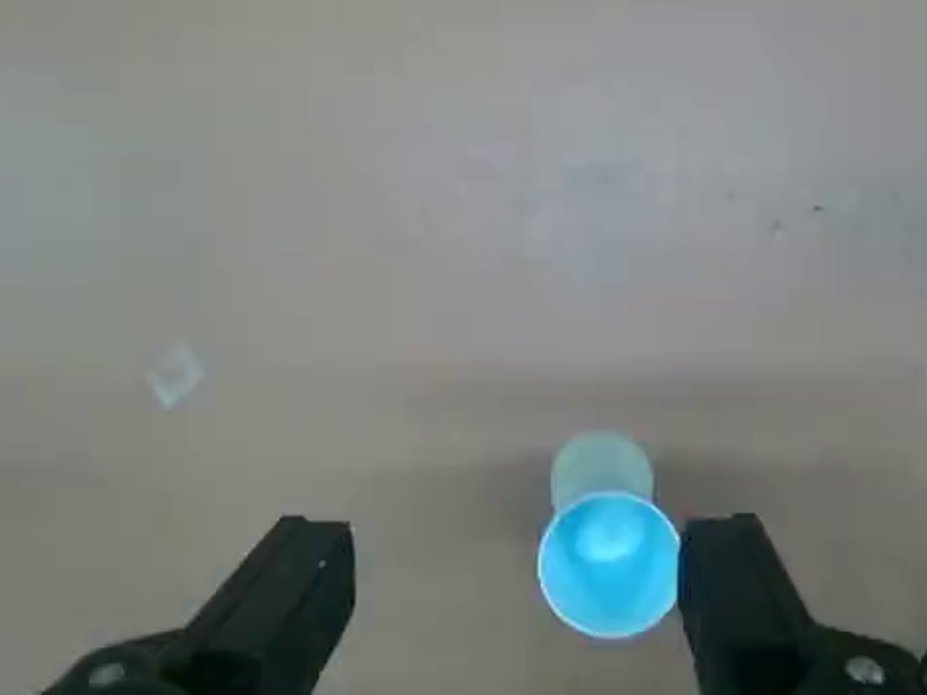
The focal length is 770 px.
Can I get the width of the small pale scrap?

About 4.6 centimetres.

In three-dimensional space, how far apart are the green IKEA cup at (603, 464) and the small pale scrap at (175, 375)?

About 32.8 centimetres.

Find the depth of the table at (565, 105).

About 54.7 centimetres.

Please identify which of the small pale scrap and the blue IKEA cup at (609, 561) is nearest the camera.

The blue IKEA cup.

